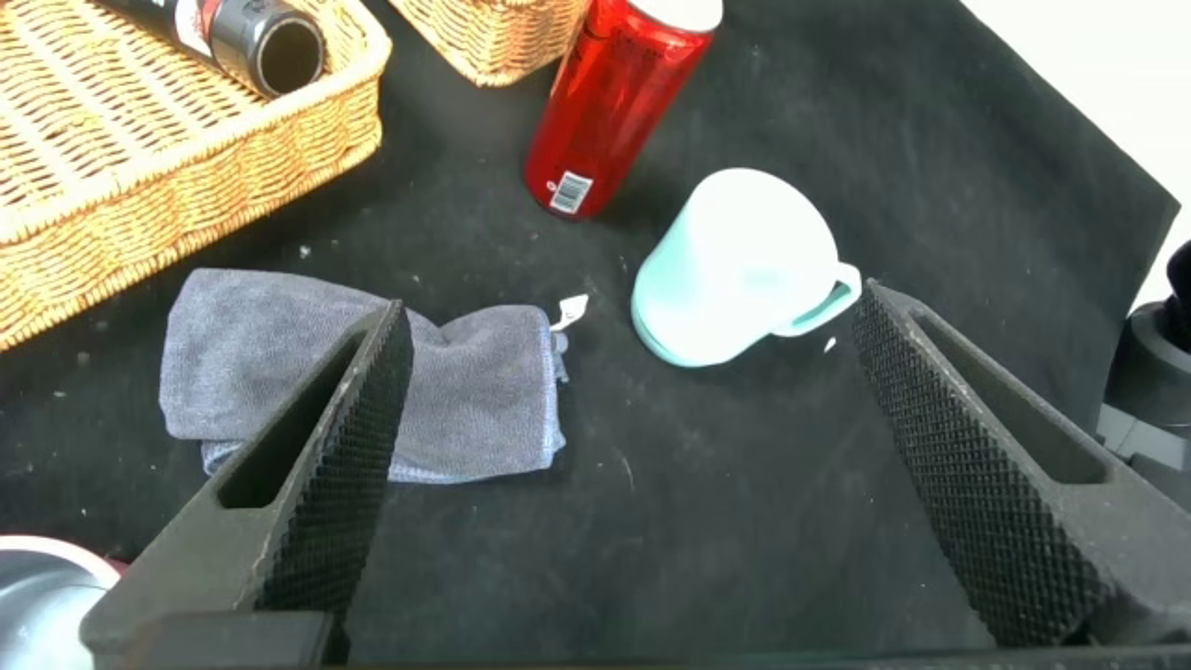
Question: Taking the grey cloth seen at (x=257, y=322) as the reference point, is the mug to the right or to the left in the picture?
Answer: right

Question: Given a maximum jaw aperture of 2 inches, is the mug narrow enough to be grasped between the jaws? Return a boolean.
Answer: false

